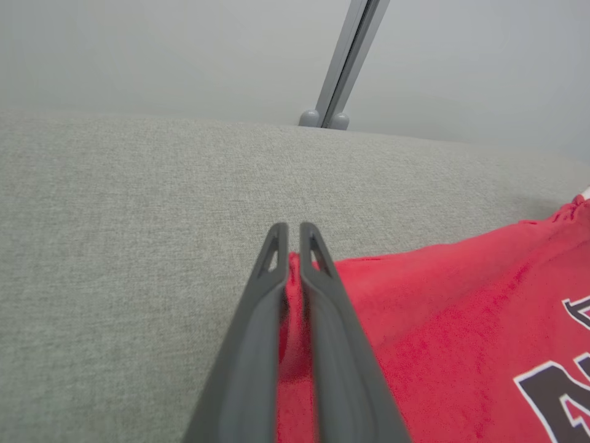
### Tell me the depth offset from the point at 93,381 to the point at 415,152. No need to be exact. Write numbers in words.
Twenty centimetres

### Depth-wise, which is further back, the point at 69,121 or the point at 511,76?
The point at 511,76

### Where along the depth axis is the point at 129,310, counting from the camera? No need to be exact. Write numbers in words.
Fourteen centimetres

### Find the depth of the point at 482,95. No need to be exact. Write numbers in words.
Sixty-six centimetres

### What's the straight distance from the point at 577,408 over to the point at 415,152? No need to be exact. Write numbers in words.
Twenty-five centimetres

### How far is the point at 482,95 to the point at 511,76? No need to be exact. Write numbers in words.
Seven centimetres

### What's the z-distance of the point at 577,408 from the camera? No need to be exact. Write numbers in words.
Fifteen centimetres

